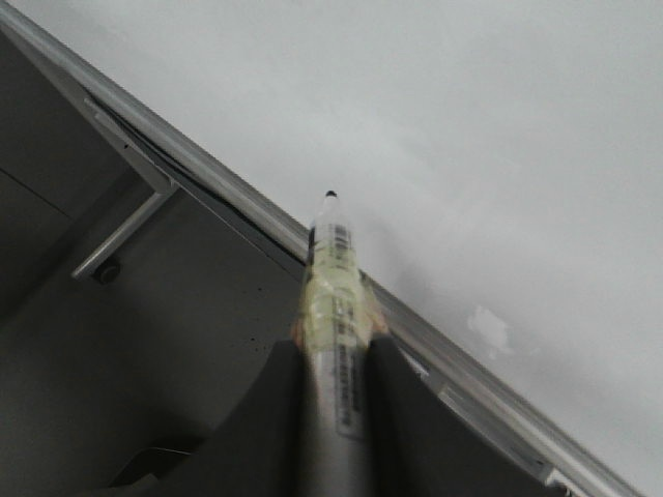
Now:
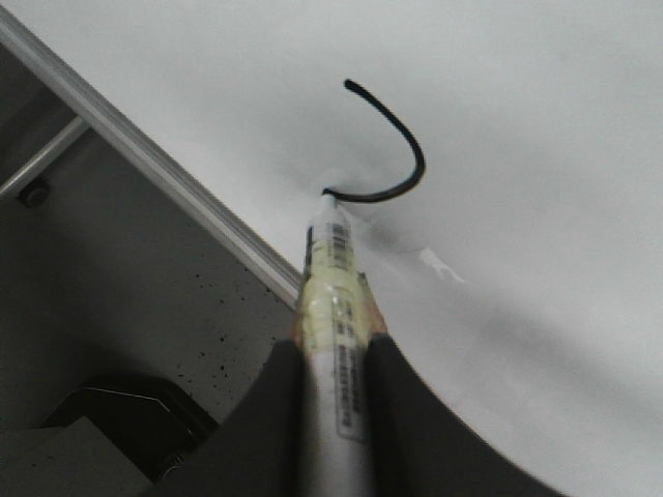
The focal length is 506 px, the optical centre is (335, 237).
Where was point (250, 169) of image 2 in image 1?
[309, 183]
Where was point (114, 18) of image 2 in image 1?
[214, 90]
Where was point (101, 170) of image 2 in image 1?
[165, 246]
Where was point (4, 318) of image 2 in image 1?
[77, 385]
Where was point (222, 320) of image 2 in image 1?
hidden
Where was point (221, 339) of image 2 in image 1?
hidden
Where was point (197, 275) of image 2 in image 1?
[251, 339]
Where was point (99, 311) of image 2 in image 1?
[163, 376]
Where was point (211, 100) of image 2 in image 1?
[281, 137]
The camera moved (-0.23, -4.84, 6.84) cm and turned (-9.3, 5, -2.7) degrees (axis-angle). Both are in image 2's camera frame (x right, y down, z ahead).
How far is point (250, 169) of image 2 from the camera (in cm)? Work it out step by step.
Same point in image 1: (309, 183)
Lens distortion: small
Without the rotation = (309, 183) rotated by (9.3, -5, 2.7) degrees = (267, 95)
Shift in y = 95 - 169 = -74 px
Pixels from centre = 95 - 237 = -142 px
Depth = (focal length * move down - pixels from centre * move ahead) / shift = (506 * (-4.84) - (-142) * 6.84) / (-74) = (-2449.04 - (-971.28)) / (-74) = -1477.76 / (-74) = 20.0 cm
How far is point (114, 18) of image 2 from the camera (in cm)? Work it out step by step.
Same point in image 1: (214, 90)
Lens distortion: small
Without the rotation = (214, 90) rotated by (9.3, -5, 2.7) degrees = (166, -17)
Shift in x = 166 - 114 = 52 px
Pixels from centre = 166 - 335 = -169 px
Depth = (focal length * move right - pixels from centre * move ahead) / shift = (506 * (-0.23) - (-169) * 6.84) / 52 = (-116.38 - (-1155.96)) / 52 = 1039.58 / 52 = 20.0 cm
